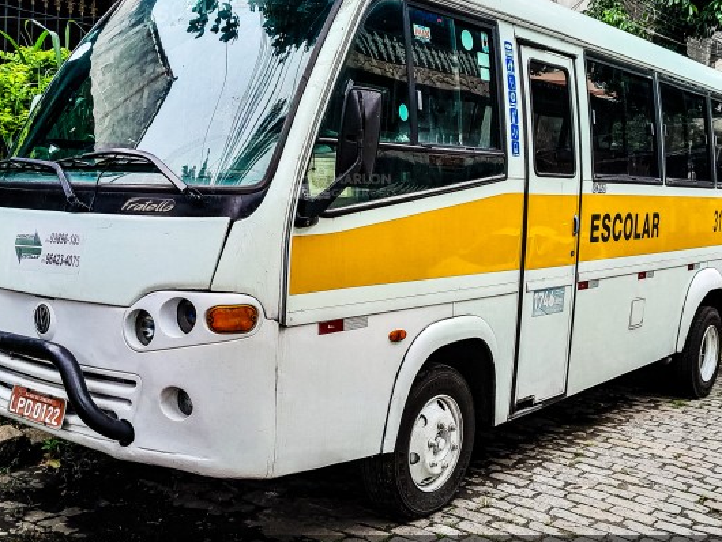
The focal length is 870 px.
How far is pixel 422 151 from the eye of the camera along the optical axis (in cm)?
409

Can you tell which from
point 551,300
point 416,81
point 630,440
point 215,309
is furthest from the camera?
point 630,440

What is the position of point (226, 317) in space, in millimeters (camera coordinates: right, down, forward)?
(-509, 178, 3303)

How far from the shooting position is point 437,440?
4434 mm

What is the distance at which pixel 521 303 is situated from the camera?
191 inches

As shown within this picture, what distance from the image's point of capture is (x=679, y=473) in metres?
5.43

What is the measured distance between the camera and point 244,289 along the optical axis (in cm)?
333

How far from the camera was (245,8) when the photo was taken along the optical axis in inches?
157

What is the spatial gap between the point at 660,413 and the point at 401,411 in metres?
3.73

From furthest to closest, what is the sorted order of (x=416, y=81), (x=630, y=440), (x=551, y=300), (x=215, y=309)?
(x=630, y=440), (x=551, y=300), (x=416, y=81), (x=215, y=309)

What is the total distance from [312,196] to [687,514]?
9.33ft

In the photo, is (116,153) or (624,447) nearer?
(116,153)

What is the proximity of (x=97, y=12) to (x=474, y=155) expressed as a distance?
6.51 meters

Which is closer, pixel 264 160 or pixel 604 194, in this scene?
pixel 264 160

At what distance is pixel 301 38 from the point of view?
3.74 m

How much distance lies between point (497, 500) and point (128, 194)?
2619mm

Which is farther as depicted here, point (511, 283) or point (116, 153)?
point (511, 283)

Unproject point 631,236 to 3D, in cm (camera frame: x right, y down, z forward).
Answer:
(189, -24, 607)

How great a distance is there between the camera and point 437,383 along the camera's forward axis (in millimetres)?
4317

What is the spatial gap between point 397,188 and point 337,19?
79 cm

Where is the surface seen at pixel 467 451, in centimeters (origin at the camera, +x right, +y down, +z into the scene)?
(56, 95, 461)

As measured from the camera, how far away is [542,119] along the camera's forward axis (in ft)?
16.5

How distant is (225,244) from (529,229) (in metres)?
2.15
